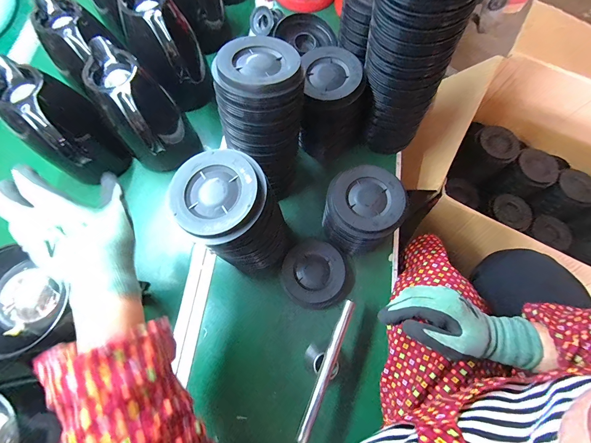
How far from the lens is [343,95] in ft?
1.460

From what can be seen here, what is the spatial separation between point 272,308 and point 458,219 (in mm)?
430

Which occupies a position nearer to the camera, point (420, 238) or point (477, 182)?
point (420, 238)

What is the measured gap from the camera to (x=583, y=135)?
79.8 centimetres

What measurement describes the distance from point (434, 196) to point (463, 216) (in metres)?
0.070

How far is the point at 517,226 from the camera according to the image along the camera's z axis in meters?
0.846

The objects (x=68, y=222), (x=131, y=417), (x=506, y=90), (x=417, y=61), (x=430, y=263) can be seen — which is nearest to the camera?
(x=131, y=417)

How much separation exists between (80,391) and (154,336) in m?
0.064

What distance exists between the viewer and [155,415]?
25.4 centimetres

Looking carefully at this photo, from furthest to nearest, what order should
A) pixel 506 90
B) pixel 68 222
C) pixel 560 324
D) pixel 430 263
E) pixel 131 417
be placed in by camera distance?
1. pixel 506 90
2. pixel 430 263
3. pixel 560 324
4. pixel 68 222
5. pixel 131 417

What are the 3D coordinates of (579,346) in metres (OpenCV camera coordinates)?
(0.303, 0.134, 0.305)

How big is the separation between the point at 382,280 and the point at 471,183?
583 mm

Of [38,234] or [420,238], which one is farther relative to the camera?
[420,238]

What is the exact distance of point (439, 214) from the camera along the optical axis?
2.047 ft

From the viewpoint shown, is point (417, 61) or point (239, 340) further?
point (239, 340)

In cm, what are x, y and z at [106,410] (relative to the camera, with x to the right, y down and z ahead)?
(-15.8, 15.8, 23.9)

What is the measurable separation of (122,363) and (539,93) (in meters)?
1.067

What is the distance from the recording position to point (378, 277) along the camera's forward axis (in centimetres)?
51.4

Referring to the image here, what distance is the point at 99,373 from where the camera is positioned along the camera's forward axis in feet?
0.780

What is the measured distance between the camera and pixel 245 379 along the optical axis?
1.567 ft

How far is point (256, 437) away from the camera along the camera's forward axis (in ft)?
1.442

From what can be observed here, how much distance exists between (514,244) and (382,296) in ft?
0.999

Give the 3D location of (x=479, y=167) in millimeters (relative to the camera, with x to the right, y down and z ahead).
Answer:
(539, -159, 835)
